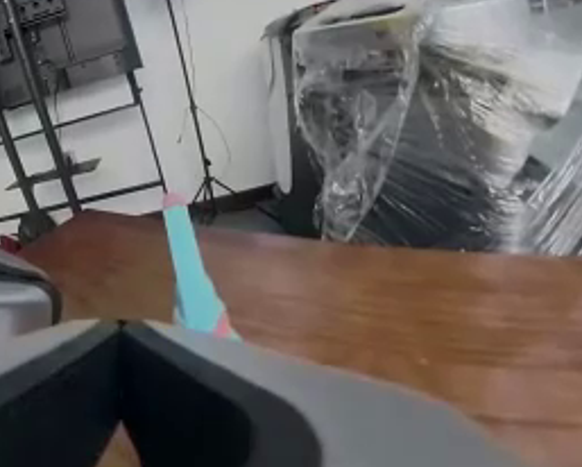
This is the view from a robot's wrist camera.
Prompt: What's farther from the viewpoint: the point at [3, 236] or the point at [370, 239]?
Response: The point at [3, 236] lies farther out.

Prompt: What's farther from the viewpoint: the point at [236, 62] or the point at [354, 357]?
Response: The point at [236, 62] lies farther out.

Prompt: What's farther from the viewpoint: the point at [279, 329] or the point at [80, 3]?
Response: The point at [80, 3] lies farther out.

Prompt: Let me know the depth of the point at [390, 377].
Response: Roughly 32.5 centimeters from the viewpoint.

